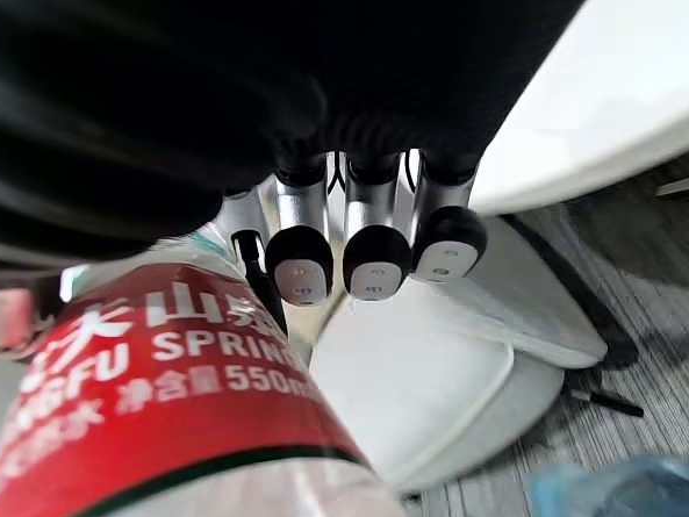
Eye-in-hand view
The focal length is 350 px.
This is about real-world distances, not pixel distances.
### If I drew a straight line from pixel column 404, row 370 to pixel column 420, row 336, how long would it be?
About 2.3 inches.

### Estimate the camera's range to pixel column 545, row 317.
About 18.5 inches.

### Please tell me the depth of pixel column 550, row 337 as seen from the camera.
About 18.5 inches.

